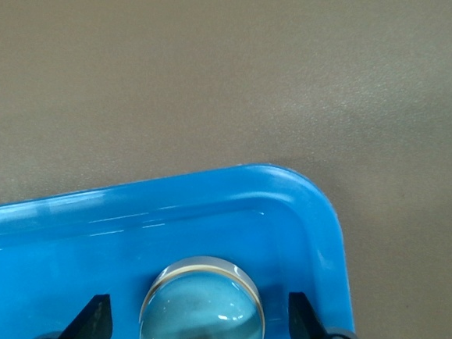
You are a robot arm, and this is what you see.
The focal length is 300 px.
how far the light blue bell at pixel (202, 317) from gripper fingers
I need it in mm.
36 millimetres
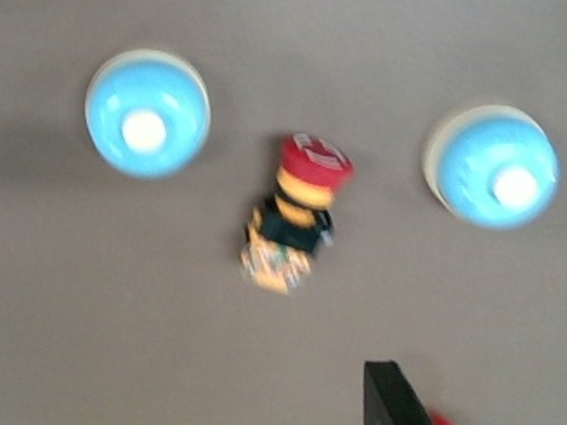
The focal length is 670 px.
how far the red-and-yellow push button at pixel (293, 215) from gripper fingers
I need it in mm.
192 millimetres
